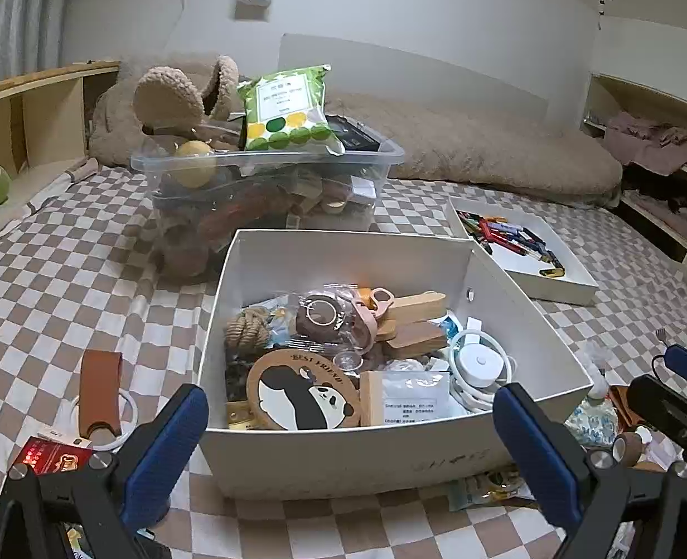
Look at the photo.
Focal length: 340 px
Nearer to camera: pixel (467, 410), or pixel (477, 517)?
=> pixel (477, 517)
For this image, determine the depth of pixel (460, 344). In centimetres, please. Number only.
=> 37.4
How long would a straight line from pixel (460, 344) to pixel (240, 263) be? In centimetres, please. Number only.
=> 27.5
Now find how far pixel (266, 133) is from pixel (467, 410). In centimetres, please. Number only.
=> 38.5
What's the length of the vector from pixel (178, 352) to pixel (477, 517)? In centimetres, please. Number only.
=> 35.7
